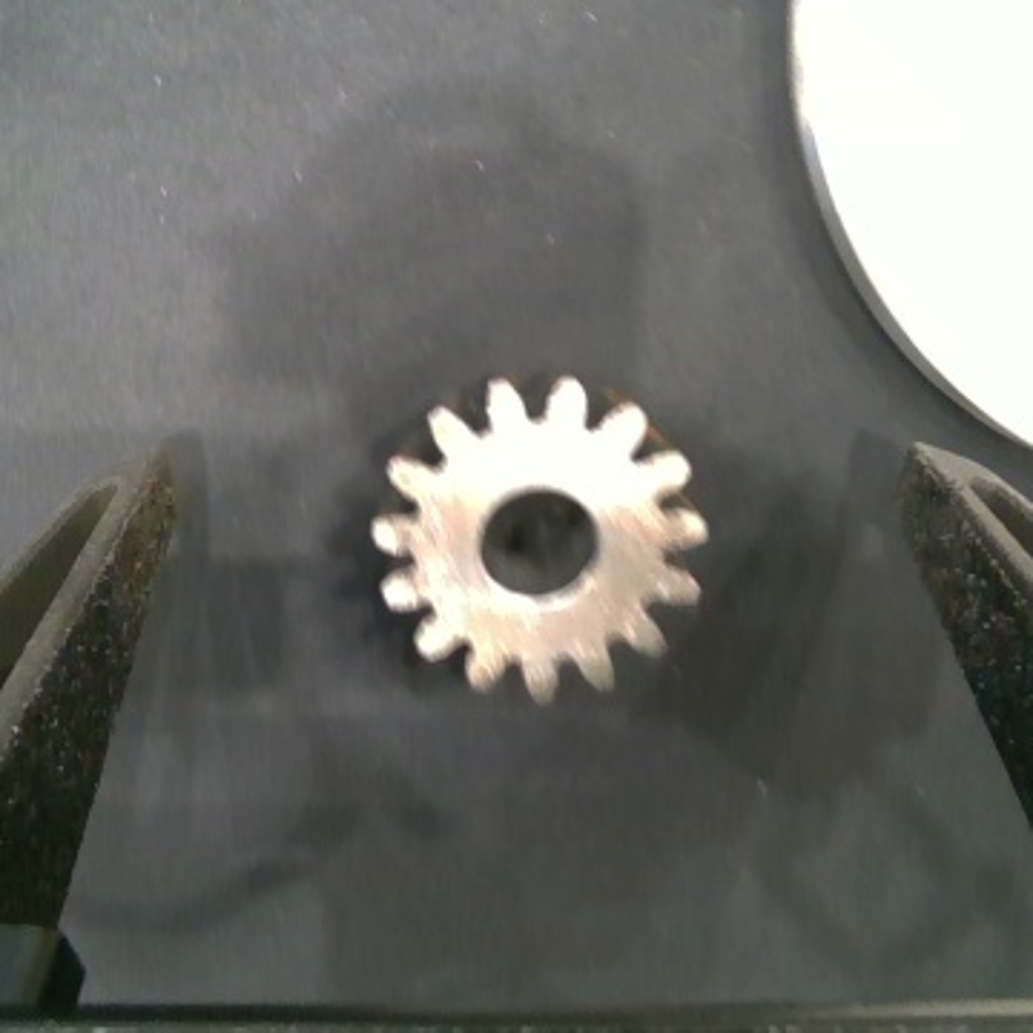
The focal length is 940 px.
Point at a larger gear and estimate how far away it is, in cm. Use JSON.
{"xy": [546, 457], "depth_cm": 11.4}
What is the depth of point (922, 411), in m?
0.135
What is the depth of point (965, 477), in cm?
11.2
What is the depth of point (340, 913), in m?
0.161
